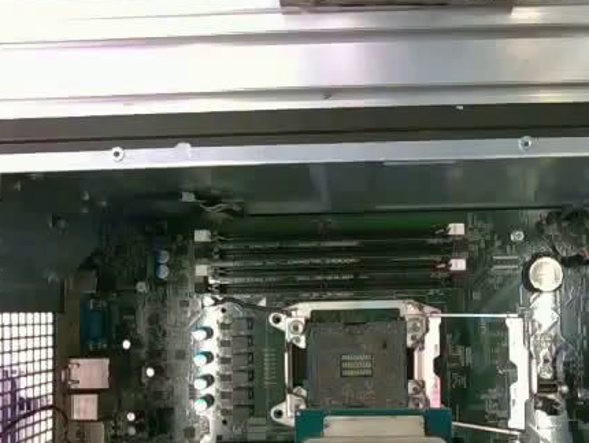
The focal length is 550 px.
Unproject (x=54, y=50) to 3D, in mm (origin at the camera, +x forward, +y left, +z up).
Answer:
(388, 161, 115)

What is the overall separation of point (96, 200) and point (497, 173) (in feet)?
0.645

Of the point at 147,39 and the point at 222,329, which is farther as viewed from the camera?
the point at 147,39

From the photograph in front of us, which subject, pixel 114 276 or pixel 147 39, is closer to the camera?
pixel 114 276

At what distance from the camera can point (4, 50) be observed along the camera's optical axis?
15.36 inches

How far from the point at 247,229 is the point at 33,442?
15.9cm

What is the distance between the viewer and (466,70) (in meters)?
0.357

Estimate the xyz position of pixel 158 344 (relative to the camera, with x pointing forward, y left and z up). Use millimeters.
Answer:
(330, 82, -75)

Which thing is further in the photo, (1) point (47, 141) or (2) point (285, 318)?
(2) point (285, 318)

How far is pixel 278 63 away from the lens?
0.374 m

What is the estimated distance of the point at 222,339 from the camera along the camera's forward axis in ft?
1.068

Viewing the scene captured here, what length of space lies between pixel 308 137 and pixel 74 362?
0.664 feet

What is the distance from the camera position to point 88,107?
1.245 ft

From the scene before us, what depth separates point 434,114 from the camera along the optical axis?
18.2cm

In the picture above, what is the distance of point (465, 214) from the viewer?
12.67 inches

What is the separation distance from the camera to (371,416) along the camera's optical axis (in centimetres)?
16.3

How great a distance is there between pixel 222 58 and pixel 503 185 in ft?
0.696

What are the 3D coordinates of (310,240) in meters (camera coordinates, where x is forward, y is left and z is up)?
(0.329, -0.010, -0.012)

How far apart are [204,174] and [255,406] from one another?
145 mm

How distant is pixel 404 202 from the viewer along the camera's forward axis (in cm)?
31.0

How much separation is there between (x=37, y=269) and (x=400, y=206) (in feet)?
0.634

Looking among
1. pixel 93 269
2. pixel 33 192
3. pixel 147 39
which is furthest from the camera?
pixel 147 39

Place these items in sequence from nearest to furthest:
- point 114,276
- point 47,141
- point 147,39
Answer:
point 47,141 → point 114,276 → point 147,39
